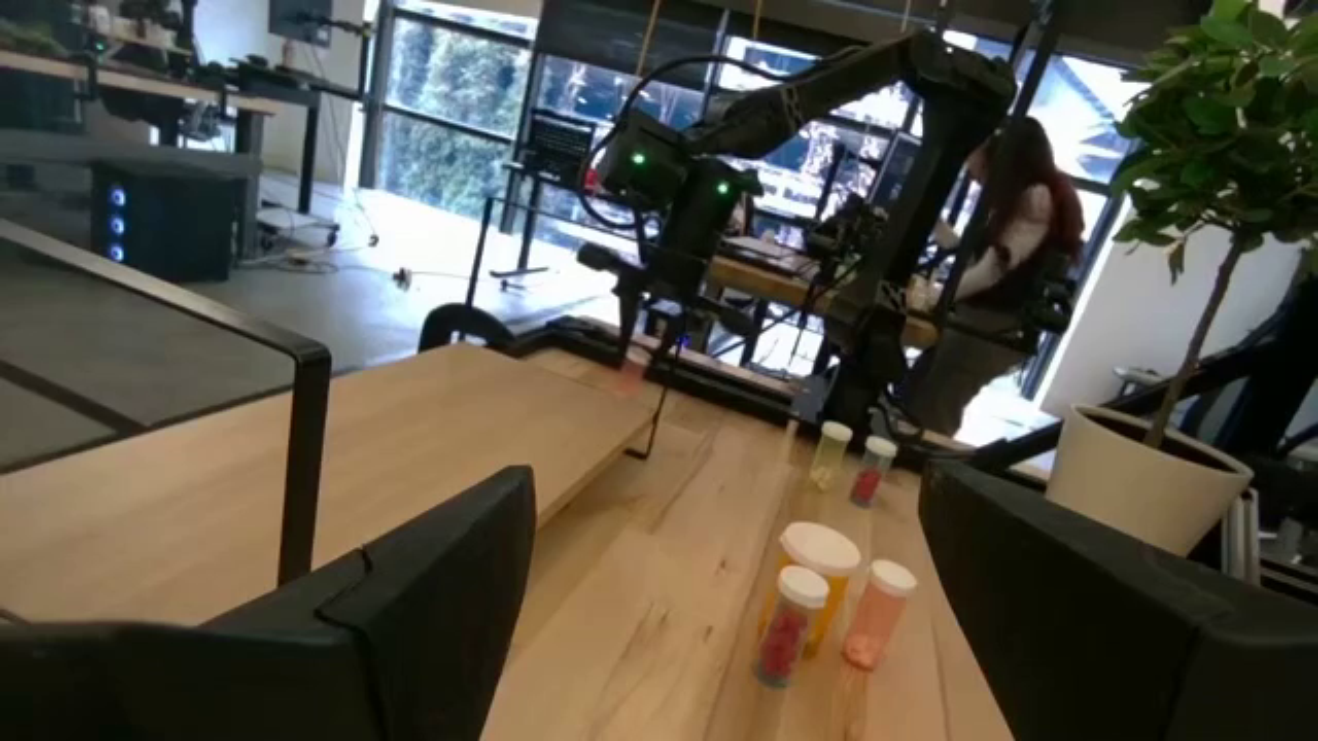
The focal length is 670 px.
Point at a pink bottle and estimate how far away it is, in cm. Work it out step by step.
Pixel: (890, 587)
Endpoints: (851, 662), (899, 564)
Size in pixels = √((899 − 851)² + (662 − 564)²) = 109 px
Physical size ≈ 6.5 cm
Depth = focal length × physical size / size in pixels = 670 × 6.5 / 109 = 40.0 cm
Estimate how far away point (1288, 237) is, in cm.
50.1
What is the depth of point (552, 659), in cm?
33.7
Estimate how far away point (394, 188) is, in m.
4.066
